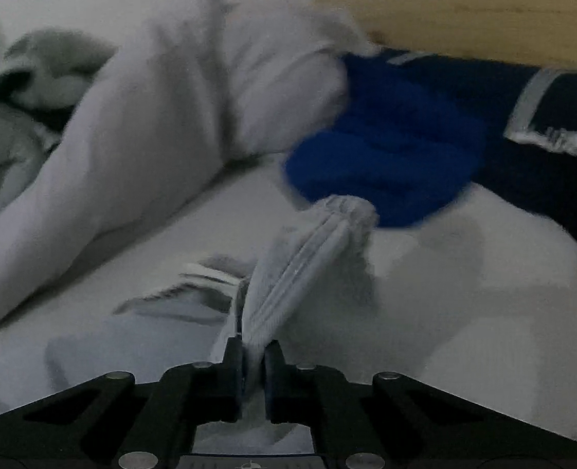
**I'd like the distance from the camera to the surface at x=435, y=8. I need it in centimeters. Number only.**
73.3

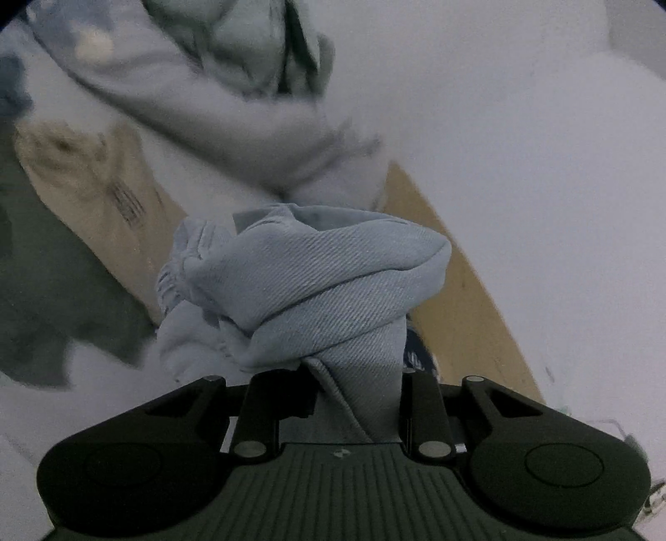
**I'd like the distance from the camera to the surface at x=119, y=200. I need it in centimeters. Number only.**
31.3

